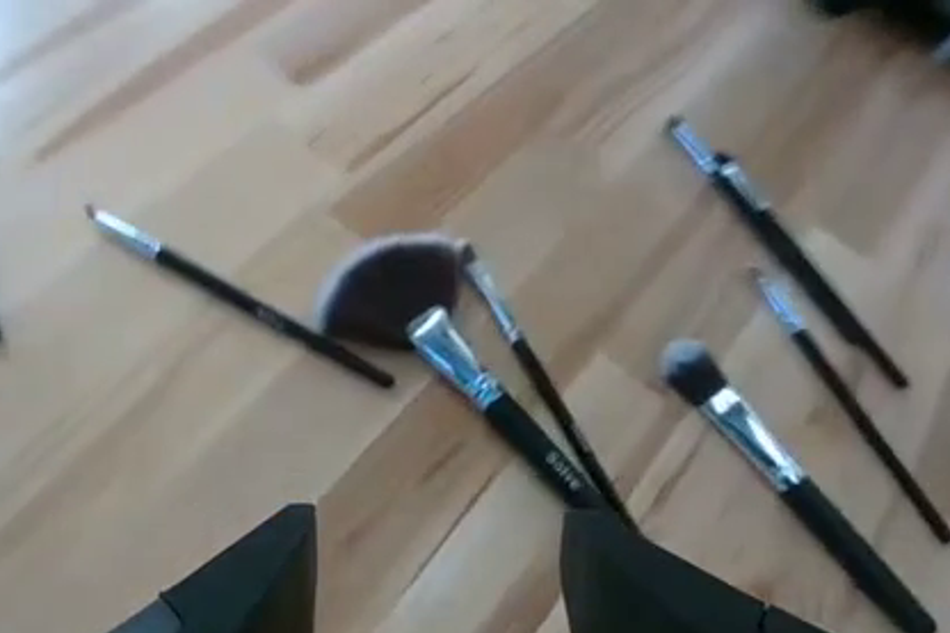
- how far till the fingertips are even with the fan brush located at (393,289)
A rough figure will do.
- Approximately 20 cm
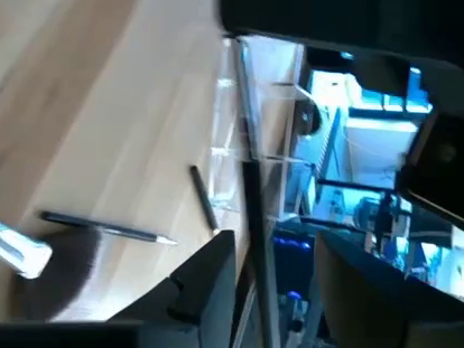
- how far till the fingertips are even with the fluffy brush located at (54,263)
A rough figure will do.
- Approximately 7 cm
